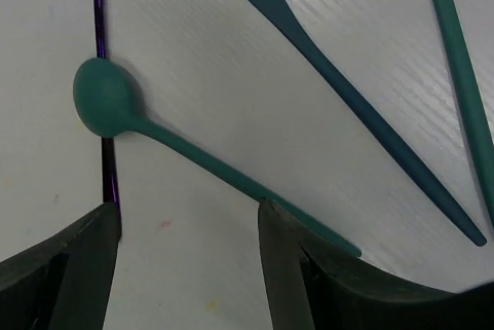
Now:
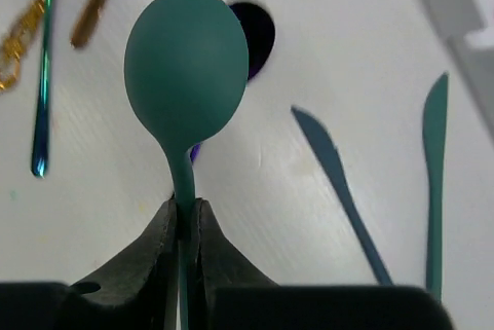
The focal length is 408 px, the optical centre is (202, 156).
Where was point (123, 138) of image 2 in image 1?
[37, 52]
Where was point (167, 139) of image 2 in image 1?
moved
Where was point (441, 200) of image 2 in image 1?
[455, 0]
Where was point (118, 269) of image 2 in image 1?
on the gripper
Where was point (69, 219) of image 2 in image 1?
[19, 155]
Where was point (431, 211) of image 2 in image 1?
[443, 21]
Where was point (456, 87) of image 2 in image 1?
out of view
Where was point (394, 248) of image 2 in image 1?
[400, 95]
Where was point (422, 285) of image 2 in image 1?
[464, 141]
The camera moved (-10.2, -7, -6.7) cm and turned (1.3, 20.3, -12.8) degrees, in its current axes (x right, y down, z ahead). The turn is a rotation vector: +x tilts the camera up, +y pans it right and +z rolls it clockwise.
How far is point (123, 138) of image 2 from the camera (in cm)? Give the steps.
In image 1: (37, 52)
Lens distortion: small
Corrected for the turn = (37, 52) rotated by (-1.3, -20.3, 12.8) degrees = (-129, -22)
Parallax in x = -129 - 123 = -252 px
Pixels from centre = -129 - 202 = -331 px
Depth = (focal length · move right - pixels from centre · move ahead) / parallax = (408 · (-10.2) - (-331) · (-6.7)) / (-252) = (-4161.6 - 2217.7) / (-252) = -6379.3 / (-252) = 25.3 cm
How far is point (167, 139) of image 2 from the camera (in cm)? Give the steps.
In image 1: it moved, so can't triangulate
Depth ≈ 12.4 cm
